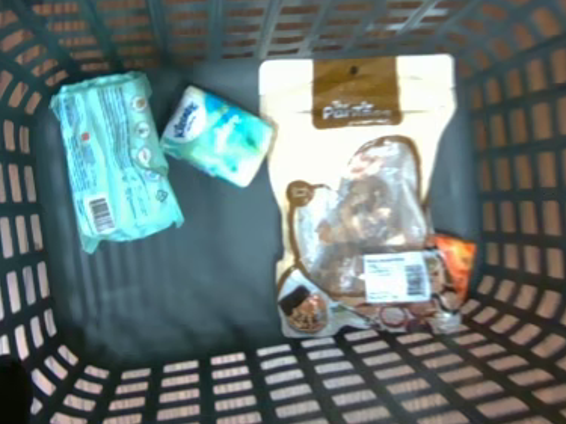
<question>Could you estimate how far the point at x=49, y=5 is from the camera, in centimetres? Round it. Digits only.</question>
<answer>27</answer>
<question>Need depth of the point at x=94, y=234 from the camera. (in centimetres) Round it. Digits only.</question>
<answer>37</answer>
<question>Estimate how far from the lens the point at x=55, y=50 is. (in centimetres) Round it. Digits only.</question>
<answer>32</answer>
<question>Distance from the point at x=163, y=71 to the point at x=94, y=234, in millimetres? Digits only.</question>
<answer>136</answer>
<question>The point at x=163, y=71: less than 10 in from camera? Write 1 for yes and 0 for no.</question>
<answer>0</answer>
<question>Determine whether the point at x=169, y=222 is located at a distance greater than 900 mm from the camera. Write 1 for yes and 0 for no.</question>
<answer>0</answer>
